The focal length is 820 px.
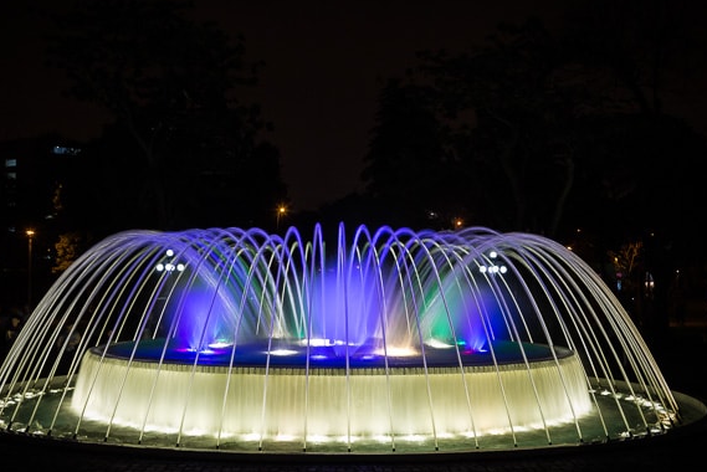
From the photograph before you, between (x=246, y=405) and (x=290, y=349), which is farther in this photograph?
(x=290, y=349)

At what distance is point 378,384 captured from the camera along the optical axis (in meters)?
14.2

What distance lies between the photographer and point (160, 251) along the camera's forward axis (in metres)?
26.4

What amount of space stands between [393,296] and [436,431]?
17.2 m

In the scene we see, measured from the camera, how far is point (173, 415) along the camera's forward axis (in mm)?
14745

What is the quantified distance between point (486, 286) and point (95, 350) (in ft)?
89.8

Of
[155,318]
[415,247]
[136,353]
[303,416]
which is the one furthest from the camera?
[415,247]

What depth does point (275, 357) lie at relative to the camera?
646 inches

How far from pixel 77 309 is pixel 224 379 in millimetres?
39468

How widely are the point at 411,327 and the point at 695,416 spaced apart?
8.24 m

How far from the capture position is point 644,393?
20.3m

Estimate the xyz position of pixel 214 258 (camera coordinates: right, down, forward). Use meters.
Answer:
(-5.87, 0.97, 34.58)

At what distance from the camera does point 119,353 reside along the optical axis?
16.9m

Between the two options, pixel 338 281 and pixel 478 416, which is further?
pixel 338 281

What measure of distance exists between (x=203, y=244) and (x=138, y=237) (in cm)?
175

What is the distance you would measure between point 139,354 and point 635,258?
53.1 m

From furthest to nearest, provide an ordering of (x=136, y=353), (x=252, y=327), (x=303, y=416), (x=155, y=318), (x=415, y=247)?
(x=415, y=247), (x=155, y=318), (x=252, y=327), (x=136, y=353), (x=303, y=416)

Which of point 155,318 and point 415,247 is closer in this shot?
point 155,318

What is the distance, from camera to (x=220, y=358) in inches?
622

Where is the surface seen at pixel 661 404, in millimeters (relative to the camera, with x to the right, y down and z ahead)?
(6678, 3654, 18129)

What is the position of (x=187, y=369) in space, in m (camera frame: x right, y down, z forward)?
(-3.00, 2.41, 14.73)

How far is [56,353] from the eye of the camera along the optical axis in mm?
29415

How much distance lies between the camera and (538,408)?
15.5m
